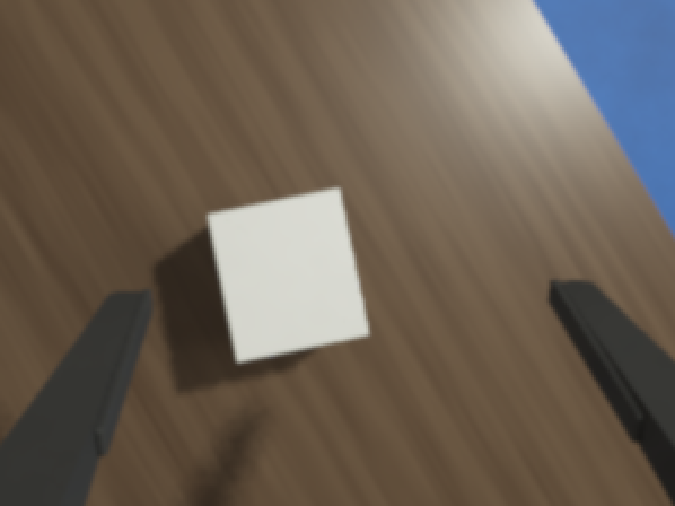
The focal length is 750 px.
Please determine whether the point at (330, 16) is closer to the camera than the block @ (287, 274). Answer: Nope.
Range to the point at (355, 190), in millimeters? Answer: Roughly 296 millimeters.
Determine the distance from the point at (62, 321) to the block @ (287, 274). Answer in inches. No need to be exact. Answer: Approximately 4 inches.
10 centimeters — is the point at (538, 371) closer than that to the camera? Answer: Nope.
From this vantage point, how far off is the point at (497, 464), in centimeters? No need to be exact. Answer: Maybe 30 centimeters.
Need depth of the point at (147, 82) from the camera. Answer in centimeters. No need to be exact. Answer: Around 29 centimeters.
